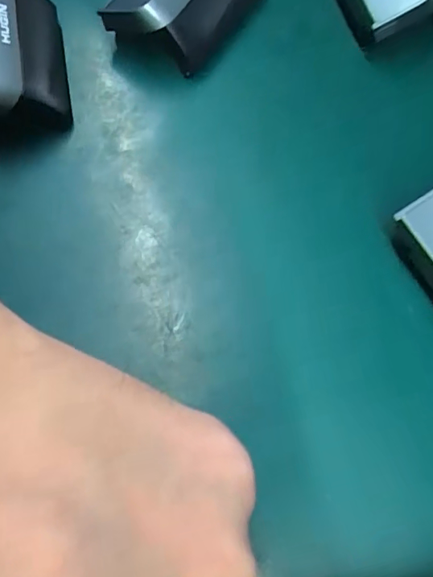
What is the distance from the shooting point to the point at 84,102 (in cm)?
20.4

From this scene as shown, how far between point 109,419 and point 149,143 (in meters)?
0.132

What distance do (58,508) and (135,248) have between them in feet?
0.367

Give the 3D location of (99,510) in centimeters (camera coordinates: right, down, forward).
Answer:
(-2.1, 4.0, 9.0)

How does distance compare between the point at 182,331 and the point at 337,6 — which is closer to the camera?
the point at 182,331

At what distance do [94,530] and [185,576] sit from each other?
0.018 meters

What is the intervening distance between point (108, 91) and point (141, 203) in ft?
0.184

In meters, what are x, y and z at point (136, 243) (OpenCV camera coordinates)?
(-0.031, -0.018, 0.186)

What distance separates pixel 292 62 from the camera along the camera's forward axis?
22.7 cm

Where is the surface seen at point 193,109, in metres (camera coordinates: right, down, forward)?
(-0.010, -0.079, 0.208)

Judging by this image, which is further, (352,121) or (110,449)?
(352,121)

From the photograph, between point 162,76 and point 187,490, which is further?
point 162,76

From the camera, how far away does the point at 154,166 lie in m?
0.197

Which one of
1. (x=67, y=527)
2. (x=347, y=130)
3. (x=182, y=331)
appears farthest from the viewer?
(x=347, y=130)

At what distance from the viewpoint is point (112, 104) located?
0.665 ft

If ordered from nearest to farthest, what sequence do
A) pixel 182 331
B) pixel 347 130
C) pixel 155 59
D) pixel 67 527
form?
pixel 67 527 → pixel 182 331 → pixel 155 59 → pixel 347 130

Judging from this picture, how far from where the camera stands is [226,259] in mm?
186

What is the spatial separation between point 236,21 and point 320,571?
219 mm

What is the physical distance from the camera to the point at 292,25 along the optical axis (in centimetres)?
22.7

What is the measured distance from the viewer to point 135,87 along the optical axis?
8.02 inches

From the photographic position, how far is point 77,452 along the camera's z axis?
9.3 centimetres

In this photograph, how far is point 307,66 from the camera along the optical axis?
22.8cm
